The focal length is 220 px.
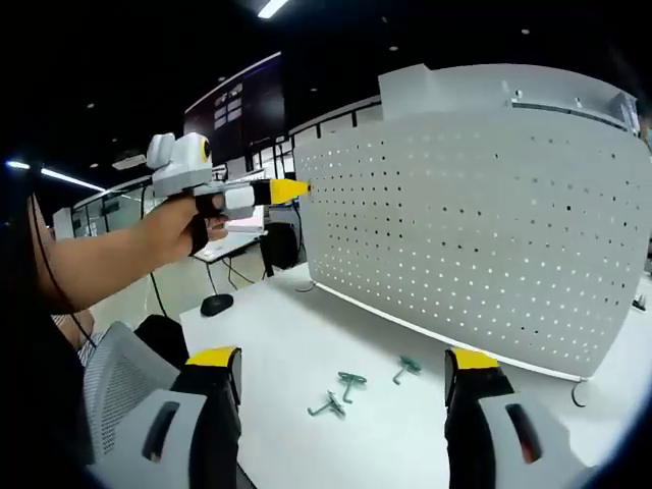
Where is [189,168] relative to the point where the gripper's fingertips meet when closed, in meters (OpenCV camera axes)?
(-0.162, -0.137, 0.042)

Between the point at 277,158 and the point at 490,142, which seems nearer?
the point at 490,142

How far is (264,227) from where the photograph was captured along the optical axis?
0.771 m

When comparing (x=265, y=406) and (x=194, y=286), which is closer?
(x=265, y=406)

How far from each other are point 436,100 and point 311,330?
2.964 meters

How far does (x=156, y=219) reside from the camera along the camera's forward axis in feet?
0.563

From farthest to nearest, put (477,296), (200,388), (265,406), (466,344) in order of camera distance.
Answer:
(466,344) → (477,296) → (265,406) → (200,388)

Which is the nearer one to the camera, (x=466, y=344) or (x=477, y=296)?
(x=477, y=296)

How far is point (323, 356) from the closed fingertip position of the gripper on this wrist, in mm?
250

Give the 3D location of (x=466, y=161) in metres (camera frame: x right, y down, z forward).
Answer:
(0.166, -0.115, 0.230)

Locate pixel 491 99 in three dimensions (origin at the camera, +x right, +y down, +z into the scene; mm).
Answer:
(1803, -1775, 1584)

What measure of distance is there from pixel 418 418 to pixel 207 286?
282.5 centimetres

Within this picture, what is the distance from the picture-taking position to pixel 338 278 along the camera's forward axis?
0.509 metres

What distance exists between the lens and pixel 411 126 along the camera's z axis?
268mm

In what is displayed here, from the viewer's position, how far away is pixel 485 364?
0.229 feet

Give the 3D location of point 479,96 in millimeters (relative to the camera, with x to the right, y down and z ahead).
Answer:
(1689, -1844, 1677)

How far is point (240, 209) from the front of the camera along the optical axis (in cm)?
22.1

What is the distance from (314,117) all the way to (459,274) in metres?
4.853

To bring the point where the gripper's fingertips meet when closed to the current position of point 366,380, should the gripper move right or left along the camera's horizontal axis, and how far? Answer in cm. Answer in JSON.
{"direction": "right", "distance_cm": 2.8}

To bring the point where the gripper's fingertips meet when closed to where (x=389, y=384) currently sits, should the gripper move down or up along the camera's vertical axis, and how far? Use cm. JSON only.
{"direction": "down", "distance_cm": 14.3}

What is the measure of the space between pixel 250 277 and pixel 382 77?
3356 millimetres

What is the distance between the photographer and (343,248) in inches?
18.19

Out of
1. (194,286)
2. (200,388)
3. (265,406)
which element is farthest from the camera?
(194,286)

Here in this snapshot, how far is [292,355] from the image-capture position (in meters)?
0.343

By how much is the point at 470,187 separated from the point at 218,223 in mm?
336

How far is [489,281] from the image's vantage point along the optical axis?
25.0 centimetres

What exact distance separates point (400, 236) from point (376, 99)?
12.681ft
